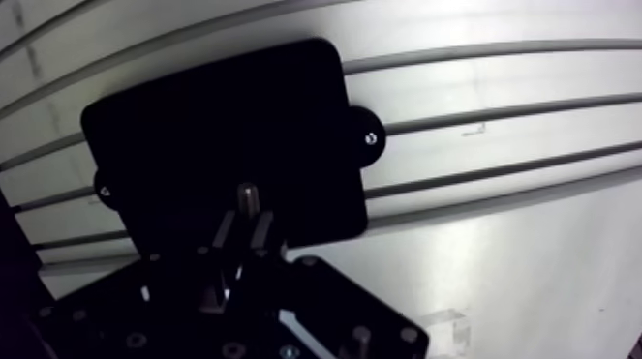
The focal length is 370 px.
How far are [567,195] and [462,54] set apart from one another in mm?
162

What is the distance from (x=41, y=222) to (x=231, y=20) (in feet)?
0.943

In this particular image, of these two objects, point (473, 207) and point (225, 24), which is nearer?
point (225, 24)

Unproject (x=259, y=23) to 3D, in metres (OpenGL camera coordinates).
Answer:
(-0.041, 0.104, -0.230)

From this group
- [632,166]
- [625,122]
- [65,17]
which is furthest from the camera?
[632,166]

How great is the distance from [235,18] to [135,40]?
0.077 metres

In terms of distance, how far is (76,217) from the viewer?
302 mm

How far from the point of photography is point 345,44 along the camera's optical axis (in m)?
0.237

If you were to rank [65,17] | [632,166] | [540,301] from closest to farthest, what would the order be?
1. [65,17]
2. [632,166]
3. [540,301]

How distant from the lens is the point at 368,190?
0.292m

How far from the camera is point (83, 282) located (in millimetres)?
324

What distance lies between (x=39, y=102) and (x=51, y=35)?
0.062 m

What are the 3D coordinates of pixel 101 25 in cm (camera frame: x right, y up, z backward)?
(-16.3, 11.6, -22.4)

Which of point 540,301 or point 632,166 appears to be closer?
point 632,166

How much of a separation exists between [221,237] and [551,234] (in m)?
0.298

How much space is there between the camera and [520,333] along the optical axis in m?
0.357

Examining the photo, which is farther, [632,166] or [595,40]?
[632,166]

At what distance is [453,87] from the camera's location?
9.79 inches

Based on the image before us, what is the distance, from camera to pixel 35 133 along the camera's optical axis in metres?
0.261

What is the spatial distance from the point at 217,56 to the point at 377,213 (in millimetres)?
172

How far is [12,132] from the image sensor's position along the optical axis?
26.0 cm

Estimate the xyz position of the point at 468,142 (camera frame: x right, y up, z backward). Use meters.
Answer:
(0.113, 0.029, -0.269)

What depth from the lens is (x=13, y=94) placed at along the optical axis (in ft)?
0.796
